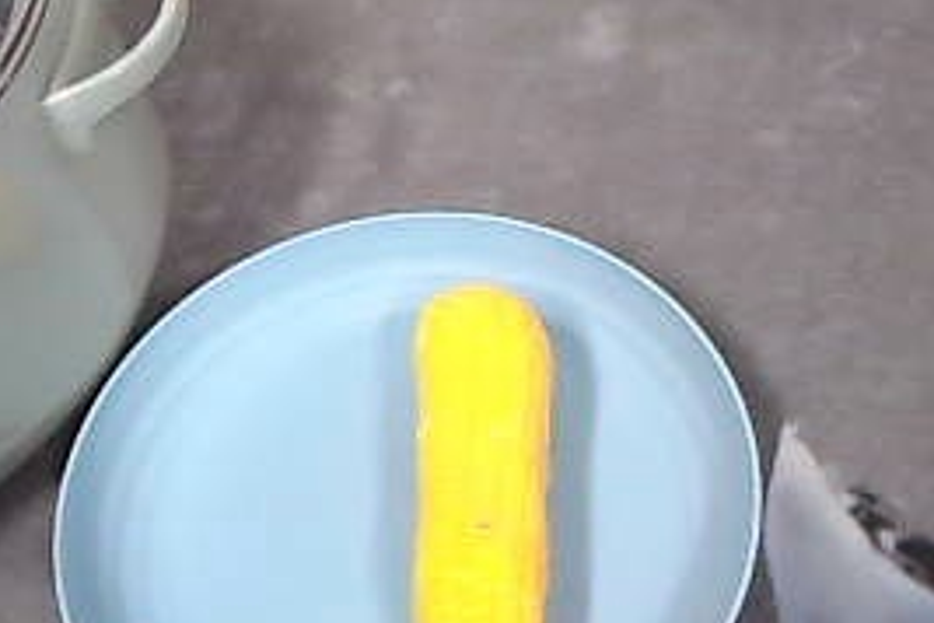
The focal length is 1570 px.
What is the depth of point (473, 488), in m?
0.419
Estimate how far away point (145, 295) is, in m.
0.512
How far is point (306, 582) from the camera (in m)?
0.448
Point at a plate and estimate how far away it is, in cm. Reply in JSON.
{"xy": [236, 484], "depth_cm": 47.6}
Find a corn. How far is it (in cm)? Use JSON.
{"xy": [477, 344], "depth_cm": 44.8}
